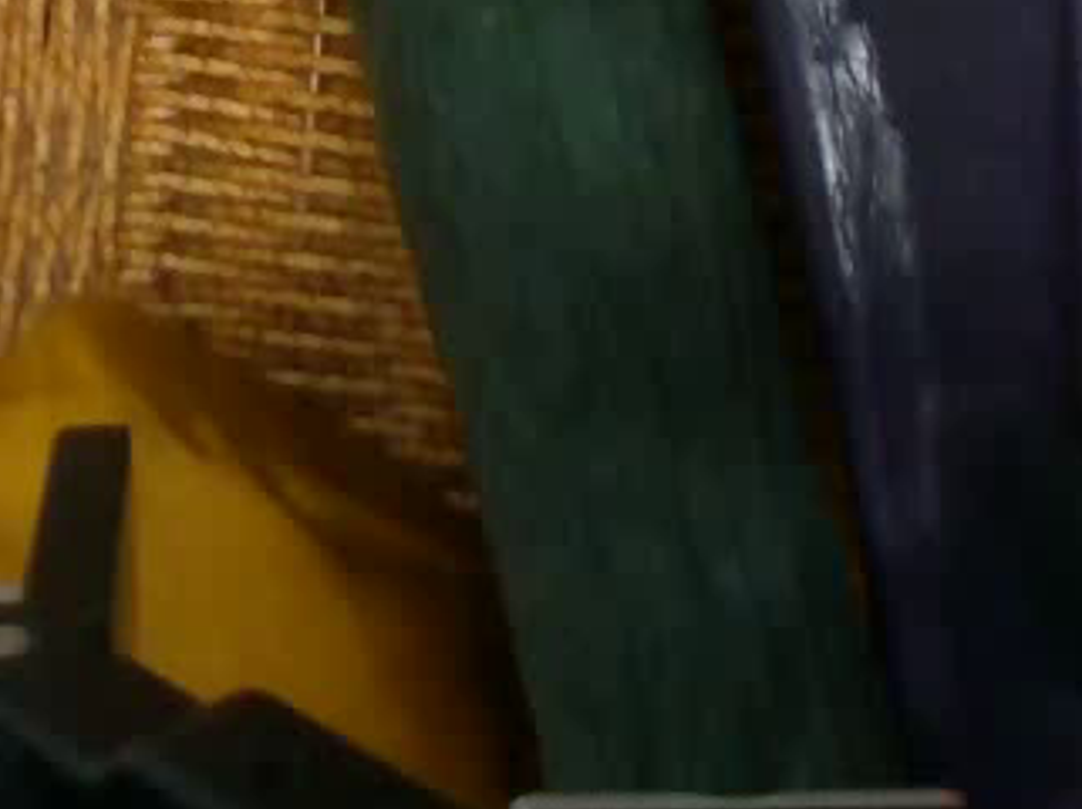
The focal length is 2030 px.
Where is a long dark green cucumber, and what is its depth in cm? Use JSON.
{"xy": [510, 116], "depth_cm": 21.8}
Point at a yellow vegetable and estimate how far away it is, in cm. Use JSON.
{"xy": [173, 520], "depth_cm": 23.4}
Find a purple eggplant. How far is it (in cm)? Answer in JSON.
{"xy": [965, 116], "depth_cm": 19.8}
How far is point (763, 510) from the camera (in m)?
0.208
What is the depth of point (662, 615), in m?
0.210
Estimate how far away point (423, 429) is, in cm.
27.0
